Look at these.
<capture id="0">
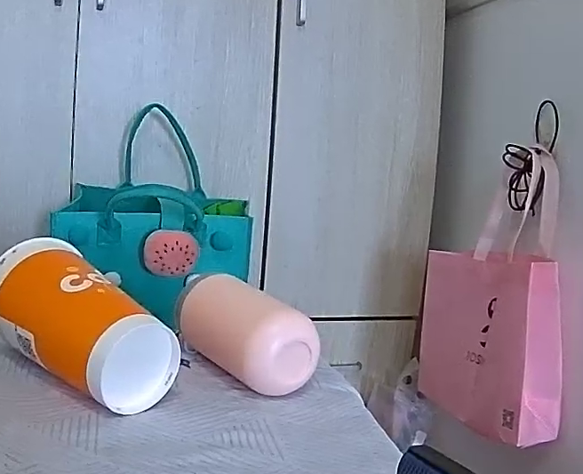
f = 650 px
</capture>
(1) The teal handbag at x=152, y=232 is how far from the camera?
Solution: 0.933 metres
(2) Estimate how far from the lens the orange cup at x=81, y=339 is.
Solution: 0.367 metres
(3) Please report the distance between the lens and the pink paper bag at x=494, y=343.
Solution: 0.959 metres
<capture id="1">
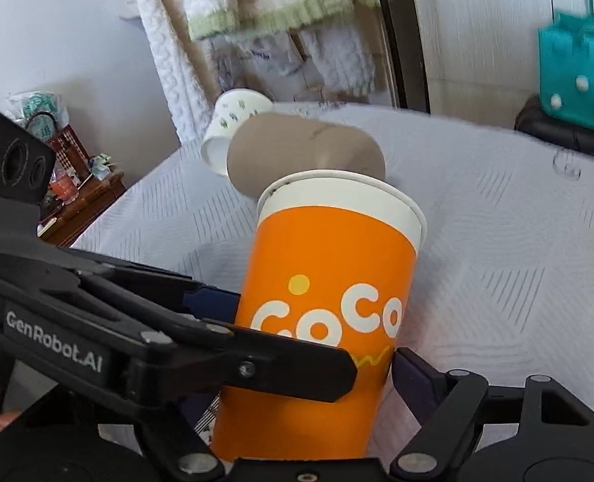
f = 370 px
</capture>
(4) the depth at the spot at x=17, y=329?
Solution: 0.066 metres
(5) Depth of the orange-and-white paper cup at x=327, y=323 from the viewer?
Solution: 0.133 metres
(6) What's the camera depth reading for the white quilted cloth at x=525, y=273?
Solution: 0.202 metres
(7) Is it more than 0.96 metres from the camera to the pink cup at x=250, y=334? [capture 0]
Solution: no
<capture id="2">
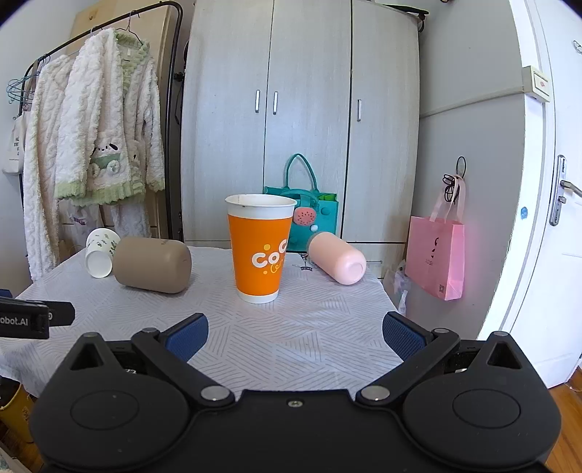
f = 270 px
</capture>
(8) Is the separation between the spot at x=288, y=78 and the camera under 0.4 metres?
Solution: no
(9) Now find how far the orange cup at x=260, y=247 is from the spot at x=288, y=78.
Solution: 0.954 metres
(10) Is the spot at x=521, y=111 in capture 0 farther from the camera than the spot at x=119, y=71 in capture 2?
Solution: yes
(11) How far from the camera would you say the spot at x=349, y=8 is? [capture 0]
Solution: 1.211 metres
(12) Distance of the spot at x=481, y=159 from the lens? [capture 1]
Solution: 0.296 metres
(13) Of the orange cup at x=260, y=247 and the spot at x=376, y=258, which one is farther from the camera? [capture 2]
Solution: the spot at x=376, y=258
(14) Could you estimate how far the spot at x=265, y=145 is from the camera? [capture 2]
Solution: 1.044 metres
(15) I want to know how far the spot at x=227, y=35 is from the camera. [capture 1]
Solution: 0.748 metres
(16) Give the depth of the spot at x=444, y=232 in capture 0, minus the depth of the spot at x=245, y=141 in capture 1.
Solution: 1.057 metres
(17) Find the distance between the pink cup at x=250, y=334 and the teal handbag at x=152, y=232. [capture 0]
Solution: 0.544 metres
